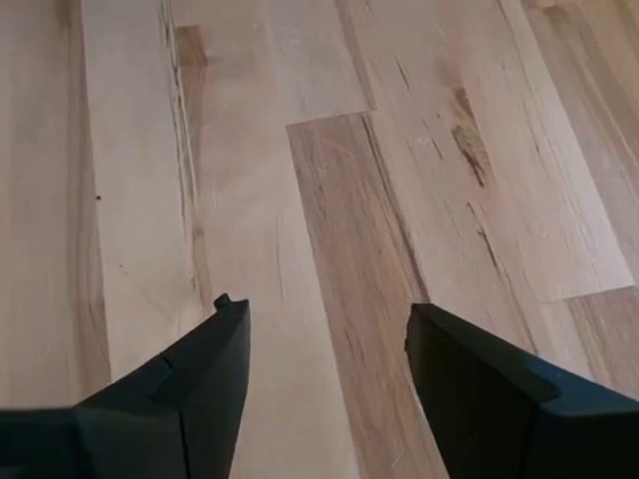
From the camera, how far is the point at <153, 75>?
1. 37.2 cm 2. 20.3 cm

2. 20.3 cm

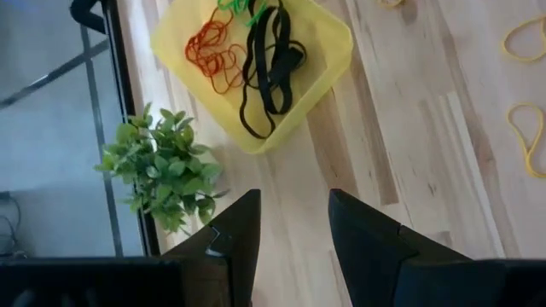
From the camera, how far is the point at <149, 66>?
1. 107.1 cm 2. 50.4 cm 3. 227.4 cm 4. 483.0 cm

2. 50.4 cm

